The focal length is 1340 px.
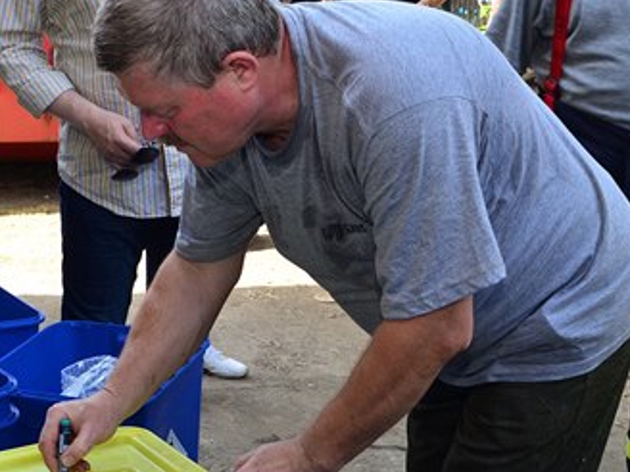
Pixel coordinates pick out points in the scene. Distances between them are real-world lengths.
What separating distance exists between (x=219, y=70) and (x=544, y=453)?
898mm

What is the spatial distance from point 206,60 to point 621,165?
1650 millimetres

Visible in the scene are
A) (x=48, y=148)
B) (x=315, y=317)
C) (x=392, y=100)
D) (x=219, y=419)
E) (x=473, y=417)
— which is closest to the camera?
(x=392, y=100)

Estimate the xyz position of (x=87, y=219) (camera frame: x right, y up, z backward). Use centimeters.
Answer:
(-62, 4, -374)

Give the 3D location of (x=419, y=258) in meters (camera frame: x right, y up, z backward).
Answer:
(0.16, -0.03, -2.00)

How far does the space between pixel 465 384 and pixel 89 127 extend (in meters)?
1.59

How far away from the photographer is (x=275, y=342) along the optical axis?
18.7ft

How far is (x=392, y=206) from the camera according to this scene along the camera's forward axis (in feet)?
6.59

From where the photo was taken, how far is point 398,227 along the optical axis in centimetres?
200

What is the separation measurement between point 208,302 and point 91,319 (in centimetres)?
131

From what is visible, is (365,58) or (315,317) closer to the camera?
(365,58)

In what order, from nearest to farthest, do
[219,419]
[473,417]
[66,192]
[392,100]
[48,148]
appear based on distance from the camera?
[392,100], [473,417], [66,192], [219,419], [48,148]

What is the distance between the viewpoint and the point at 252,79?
2.02 metres

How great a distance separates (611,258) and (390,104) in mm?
590

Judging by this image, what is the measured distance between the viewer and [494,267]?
2.00 meters

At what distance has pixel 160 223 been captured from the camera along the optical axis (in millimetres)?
3869

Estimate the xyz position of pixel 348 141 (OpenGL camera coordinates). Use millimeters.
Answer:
(51, 145, -2053)

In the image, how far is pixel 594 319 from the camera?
7.54ft

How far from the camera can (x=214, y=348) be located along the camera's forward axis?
543 centimetres

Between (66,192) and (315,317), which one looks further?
(315,317)

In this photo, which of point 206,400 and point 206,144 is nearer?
point 206,144

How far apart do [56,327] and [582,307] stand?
1420 millimetres

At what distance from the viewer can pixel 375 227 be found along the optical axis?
81.1 inches
